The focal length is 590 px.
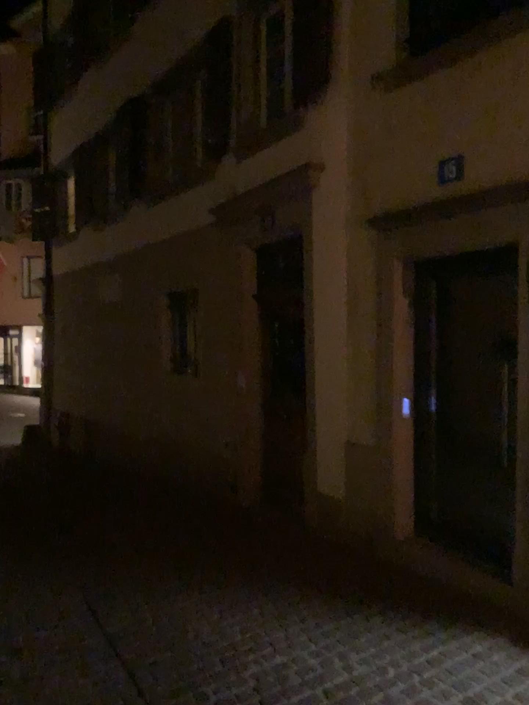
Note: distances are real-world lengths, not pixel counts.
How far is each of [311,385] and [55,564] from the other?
7.88 feet

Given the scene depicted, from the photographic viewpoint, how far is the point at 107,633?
3.41 m

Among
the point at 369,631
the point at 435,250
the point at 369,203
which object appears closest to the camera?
the point at 369,631

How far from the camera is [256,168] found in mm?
4844

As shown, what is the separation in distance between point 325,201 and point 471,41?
59.2 inches

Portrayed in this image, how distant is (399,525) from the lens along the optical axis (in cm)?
418

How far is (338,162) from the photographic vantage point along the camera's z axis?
452cm

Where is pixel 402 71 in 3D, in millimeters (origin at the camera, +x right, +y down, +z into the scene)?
(924, -1819, 3941)

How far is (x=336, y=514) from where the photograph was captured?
4625 mm

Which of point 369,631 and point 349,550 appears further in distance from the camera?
point 349,550

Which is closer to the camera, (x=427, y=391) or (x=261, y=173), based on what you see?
(x=427, y=391)

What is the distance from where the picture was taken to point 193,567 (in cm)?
436

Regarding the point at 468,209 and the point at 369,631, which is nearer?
the point at 369,631

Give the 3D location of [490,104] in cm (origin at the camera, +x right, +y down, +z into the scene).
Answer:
(131, -139, 342)

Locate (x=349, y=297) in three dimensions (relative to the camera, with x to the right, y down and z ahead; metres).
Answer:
(0.64, -0.35, 4.38)

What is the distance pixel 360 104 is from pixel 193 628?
3.62 meters

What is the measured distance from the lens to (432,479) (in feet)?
13.2

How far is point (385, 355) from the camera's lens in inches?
167

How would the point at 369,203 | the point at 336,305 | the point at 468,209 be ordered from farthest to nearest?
the point at 336,305 → the point at 369,203 → the point at 468,209

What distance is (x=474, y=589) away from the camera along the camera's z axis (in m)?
3.53

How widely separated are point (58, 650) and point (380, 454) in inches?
93.9

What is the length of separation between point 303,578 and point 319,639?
786 millimetres

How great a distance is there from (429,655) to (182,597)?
1.61 metres
